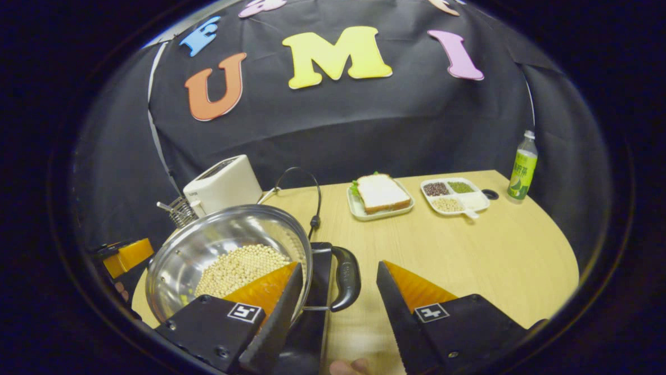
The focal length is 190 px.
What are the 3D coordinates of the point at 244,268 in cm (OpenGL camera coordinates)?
(-12.7, -12.8, -21.1)

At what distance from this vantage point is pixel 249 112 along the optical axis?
55.2 centimetres

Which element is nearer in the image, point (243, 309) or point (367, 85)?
point (243, 309)

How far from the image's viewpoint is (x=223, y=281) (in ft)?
0.61

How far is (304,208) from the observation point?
455 mm

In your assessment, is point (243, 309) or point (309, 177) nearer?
point (243, 309)

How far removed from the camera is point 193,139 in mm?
579

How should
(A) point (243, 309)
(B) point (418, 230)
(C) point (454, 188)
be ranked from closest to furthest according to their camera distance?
1. (A) point (243, 309)
2. (B) point (418, 230)
3. (C) point (454, 188)

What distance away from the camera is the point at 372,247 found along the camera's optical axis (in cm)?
30.3

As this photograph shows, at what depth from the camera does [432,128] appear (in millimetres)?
545

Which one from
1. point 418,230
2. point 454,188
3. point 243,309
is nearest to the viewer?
point 243,309

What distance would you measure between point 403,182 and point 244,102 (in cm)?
62.3

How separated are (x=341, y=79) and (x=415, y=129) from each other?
0.32m

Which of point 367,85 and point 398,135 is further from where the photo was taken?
point 398,135

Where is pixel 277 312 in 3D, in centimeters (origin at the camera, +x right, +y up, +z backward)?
(-3.1, -7.5, -7.1)

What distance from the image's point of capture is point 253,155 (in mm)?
630

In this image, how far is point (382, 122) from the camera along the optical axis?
55.8 centimetres

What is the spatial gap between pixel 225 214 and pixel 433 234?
38.2 centimetres

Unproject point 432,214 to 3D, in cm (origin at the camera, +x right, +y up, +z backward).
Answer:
(21.6, -6.4, -34.6)

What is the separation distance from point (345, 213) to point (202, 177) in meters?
0.40

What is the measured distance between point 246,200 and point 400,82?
650mm

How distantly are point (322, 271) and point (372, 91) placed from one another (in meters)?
0.59

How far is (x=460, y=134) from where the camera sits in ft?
1.76
